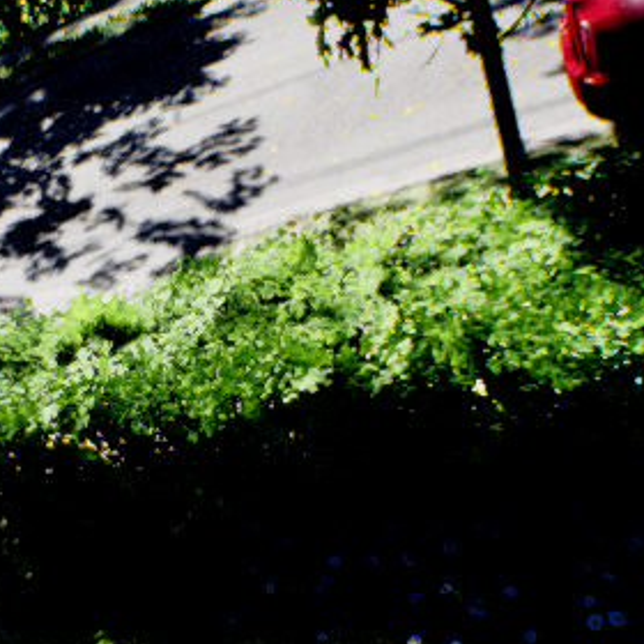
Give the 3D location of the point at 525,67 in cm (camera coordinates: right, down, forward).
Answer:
(207, -270, 892)

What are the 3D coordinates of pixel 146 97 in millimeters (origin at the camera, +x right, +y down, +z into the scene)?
(-3165, -3931, 13022)

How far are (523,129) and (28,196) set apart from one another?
780 cm

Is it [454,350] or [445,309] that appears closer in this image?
[454,350]

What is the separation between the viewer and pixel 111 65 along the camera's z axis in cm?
1531

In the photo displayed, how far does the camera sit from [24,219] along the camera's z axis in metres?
11.2

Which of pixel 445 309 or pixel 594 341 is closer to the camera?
pixel 594 341

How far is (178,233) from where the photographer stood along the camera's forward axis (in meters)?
9.06

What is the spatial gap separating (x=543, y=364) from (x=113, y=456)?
8.77 ft

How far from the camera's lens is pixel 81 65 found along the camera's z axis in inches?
640

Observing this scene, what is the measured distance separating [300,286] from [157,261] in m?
4.96

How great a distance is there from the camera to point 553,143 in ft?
24.6

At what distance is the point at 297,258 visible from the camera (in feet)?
15.2

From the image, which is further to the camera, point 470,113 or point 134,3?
point 134,3

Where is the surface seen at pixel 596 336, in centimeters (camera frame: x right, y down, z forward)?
(119, 9, 366)

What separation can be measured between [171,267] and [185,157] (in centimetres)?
281

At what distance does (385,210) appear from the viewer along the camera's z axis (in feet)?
25.1

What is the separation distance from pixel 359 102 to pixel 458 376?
21.5 ft

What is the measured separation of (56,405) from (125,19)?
14.6m

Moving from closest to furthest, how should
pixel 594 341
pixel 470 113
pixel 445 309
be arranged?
pixel 594 341 → pixel 445 309 → pixel 470 113

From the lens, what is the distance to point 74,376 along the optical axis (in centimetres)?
494

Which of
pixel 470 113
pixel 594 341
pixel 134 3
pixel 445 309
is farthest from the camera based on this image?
pixel 134 3

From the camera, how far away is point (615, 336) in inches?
146
